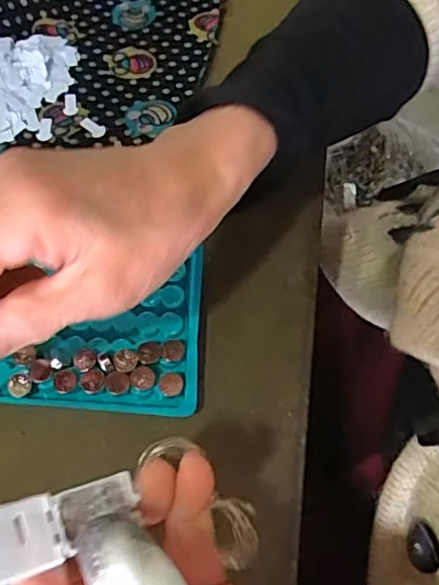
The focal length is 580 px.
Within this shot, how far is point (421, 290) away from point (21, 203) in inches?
6.34

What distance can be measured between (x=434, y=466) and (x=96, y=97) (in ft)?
0.923

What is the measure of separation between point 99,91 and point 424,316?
0.244 metres

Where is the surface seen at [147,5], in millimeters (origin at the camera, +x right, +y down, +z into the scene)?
(-53, -206, 405)

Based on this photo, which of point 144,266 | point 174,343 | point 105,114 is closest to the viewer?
point 144,266

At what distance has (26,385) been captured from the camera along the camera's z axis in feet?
0.862

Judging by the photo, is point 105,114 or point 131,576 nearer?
point 131,576

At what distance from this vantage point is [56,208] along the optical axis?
0.621ft

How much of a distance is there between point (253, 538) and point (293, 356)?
0.307 feet

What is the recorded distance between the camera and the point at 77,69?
0.372m

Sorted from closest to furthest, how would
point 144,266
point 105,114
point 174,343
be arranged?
point 144,266, point 174,343, point 105,114

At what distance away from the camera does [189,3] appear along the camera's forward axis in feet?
1.339

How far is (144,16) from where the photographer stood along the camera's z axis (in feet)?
1.311

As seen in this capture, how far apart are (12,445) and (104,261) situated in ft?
0.361

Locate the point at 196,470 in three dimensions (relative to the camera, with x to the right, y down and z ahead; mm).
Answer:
(-8, 58, 190)

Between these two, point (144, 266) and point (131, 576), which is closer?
point (131, 576)

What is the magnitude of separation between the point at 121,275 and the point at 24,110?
0.198 metres

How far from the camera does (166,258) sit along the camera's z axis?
0.707 feet

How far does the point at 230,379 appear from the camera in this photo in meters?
0.280

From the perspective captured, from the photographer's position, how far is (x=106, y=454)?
0.852 ft

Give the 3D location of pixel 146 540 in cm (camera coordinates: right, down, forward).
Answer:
(-2.2, 7.1, 16.7)

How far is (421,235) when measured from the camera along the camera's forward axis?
26.2cm
